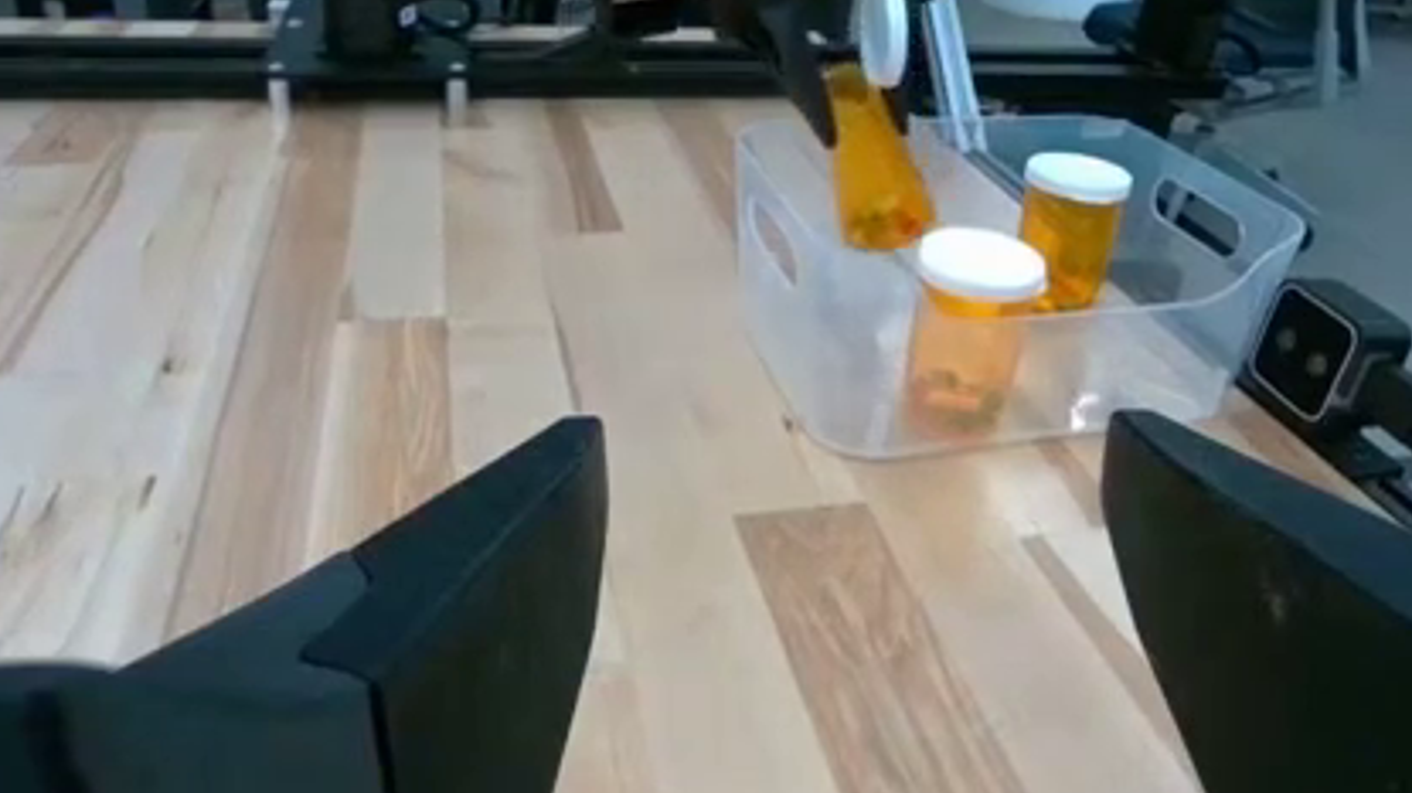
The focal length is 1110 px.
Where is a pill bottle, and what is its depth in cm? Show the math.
Position in the image: (981, 273)
Endpoints: (967, 435), (984, 228)
Size in pixels = sqrt((984 - 967)**2 + (435 - 228)**2) = 208 px
True size ~ 7.6 cm
Depth = focal length * true size / size in pixels = 1110 * 7.6 / 208 = 40.6 cm
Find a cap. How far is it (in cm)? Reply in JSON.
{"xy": [882, 5], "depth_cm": 41.3}
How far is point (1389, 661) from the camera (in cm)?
6.4
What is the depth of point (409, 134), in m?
0.66
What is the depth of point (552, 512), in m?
0.09
